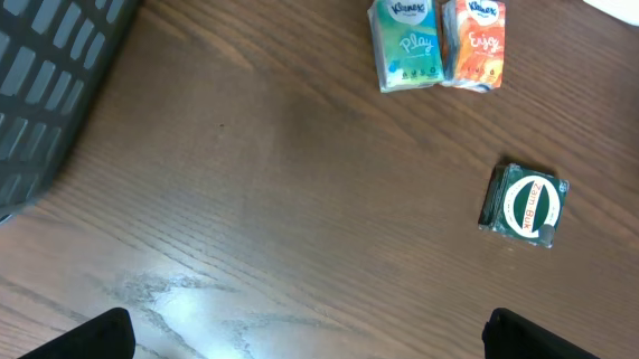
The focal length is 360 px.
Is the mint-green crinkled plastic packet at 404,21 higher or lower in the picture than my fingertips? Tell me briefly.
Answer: In the picture, the mint-green crinkled plastic packet at 404,21 appears higher than the fingertips.
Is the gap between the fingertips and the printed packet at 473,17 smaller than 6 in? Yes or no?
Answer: no
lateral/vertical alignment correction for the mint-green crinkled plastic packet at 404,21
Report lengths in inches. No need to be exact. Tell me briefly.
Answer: Shift 3 in to the right and 3 in up.
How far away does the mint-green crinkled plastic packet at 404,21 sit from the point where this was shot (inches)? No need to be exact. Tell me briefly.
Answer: About 12 in.
